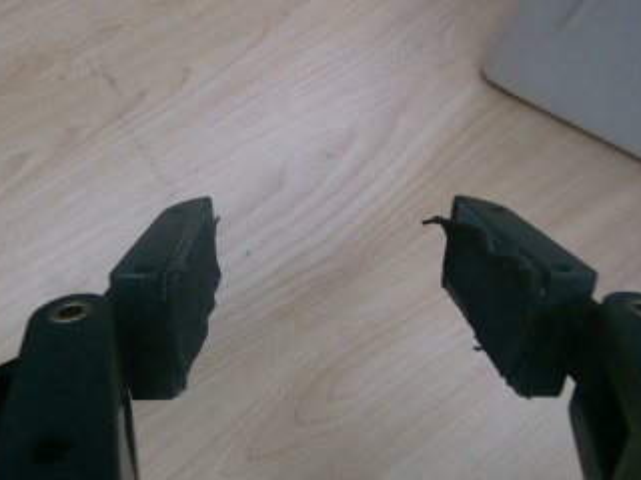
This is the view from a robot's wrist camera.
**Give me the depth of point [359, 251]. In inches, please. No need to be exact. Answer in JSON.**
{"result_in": 10}

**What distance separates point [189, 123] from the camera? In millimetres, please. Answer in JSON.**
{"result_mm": 277}

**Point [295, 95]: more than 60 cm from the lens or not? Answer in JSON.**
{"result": false}

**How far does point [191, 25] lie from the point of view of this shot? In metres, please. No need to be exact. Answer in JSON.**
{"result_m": 0.30}

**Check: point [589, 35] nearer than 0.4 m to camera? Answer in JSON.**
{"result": true}

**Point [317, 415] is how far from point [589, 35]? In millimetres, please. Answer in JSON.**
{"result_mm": 244}

